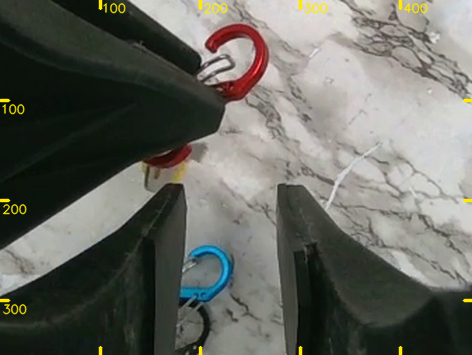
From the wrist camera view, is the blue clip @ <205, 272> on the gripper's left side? Yes
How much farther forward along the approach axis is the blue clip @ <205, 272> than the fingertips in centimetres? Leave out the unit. 2.7
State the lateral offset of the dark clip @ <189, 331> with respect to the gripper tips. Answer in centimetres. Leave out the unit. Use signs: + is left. 2.2
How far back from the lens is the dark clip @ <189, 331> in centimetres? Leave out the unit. 24.1
